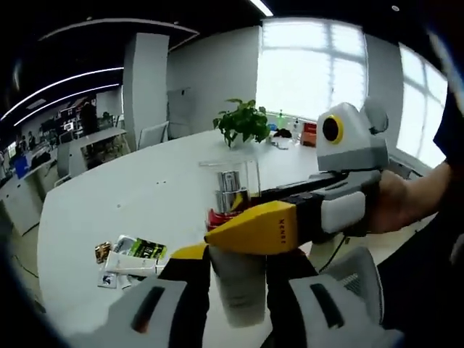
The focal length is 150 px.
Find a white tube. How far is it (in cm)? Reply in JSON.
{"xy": [119, 264], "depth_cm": 23.5}
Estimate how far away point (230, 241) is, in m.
0.078
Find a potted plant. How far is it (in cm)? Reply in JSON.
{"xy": [247, 121], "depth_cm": 91.5}
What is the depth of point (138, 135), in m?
2.333
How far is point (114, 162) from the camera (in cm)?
79.0
